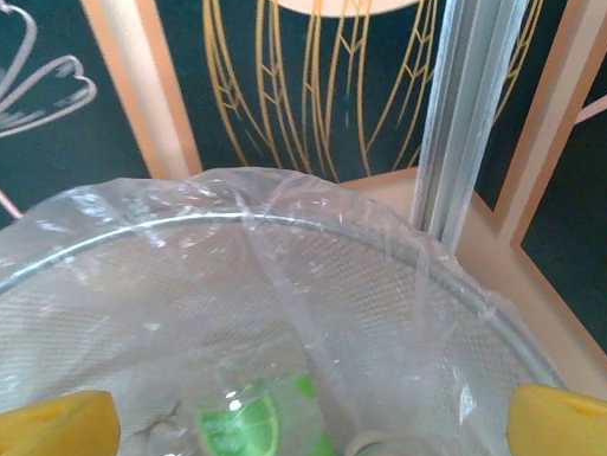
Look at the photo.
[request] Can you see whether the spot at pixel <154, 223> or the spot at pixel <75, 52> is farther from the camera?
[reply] the spot at pixel <75, 52>
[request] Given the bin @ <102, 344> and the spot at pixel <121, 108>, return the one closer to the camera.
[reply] the bin @ <102, 344>
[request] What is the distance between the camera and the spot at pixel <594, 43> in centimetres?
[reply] 28.5 centimetres
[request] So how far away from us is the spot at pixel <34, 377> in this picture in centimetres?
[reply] 20.7 centimetres
